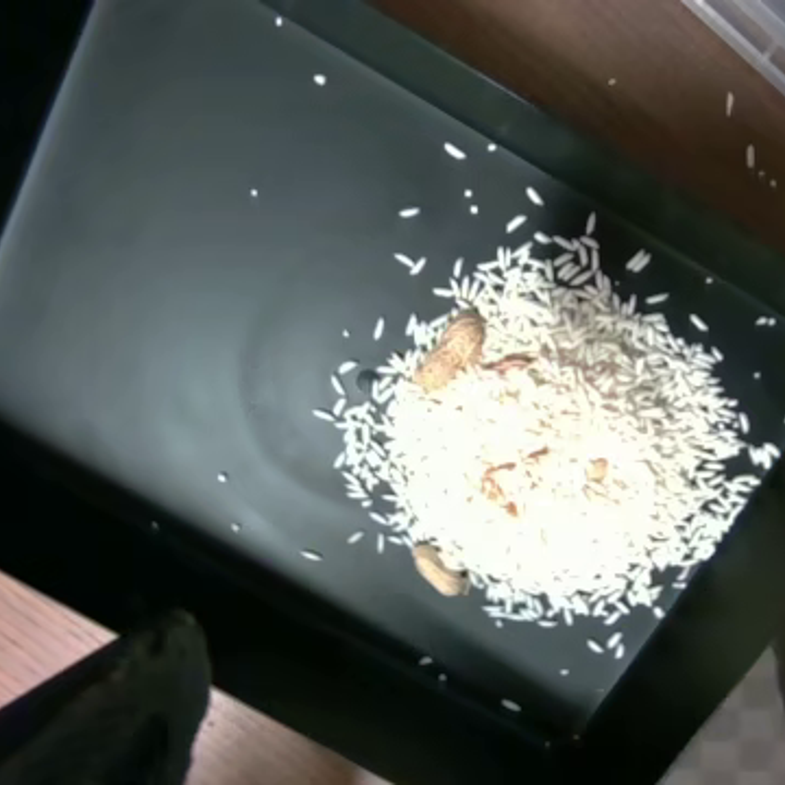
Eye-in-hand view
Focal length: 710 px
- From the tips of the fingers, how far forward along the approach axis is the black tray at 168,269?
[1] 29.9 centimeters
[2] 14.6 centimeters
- [2] 14.6 centimeters
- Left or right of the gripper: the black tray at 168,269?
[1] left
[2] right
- [1] left
